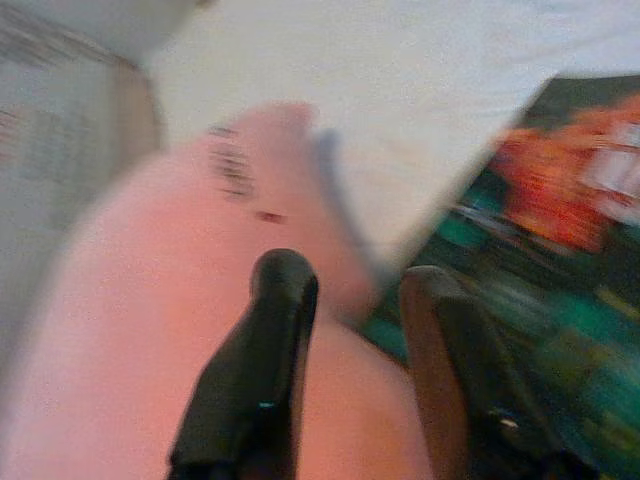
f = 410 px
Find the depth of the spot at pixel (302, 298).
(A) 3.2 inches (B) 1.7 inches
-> A
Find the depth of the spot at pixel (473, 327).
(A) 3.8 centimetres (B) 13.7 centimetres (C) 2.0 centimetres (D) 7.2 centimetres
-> D
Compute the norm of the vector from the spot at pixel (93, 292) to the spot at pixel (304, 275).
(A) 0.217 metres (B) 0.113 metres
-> A
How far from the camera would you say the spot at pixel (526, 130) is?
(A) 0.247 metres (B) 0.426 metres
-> A
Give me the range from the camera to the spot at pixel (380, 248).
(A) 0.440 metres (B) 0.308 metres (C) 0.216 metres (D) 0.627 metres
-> B
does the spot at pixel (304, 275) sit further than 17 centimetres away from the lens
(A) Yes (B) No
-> B
